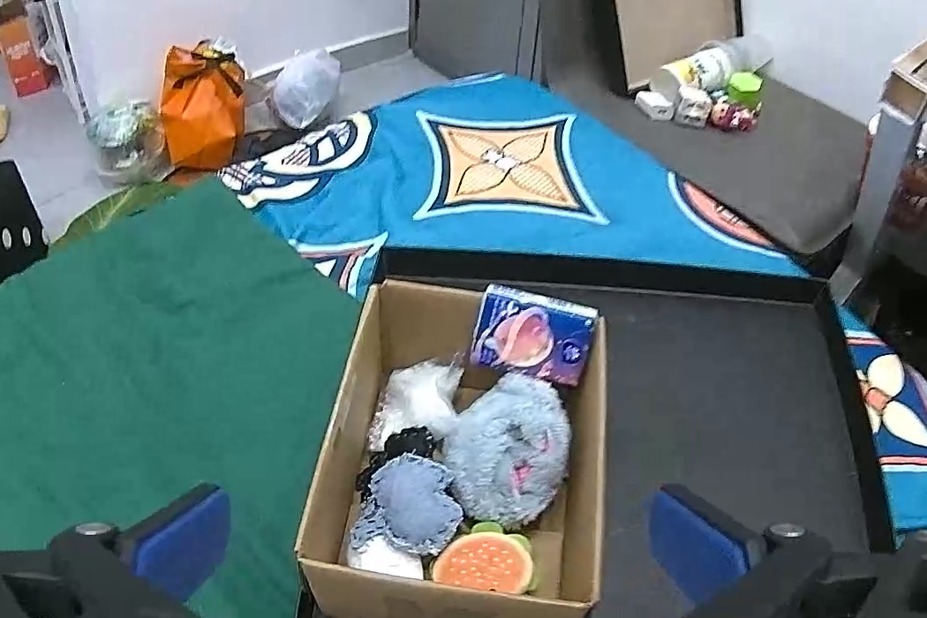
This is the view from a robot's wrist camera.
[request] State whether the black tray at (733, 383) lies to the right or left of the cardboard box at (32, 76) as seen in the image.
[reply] right
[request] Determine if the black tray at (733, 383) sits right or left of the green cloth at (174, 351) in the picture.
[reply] right
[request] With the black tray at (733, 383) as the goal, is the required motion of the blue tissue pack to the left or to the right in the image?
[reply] right
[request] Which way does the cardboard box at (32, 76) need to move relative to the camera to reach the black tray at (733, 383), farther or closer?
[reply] closer
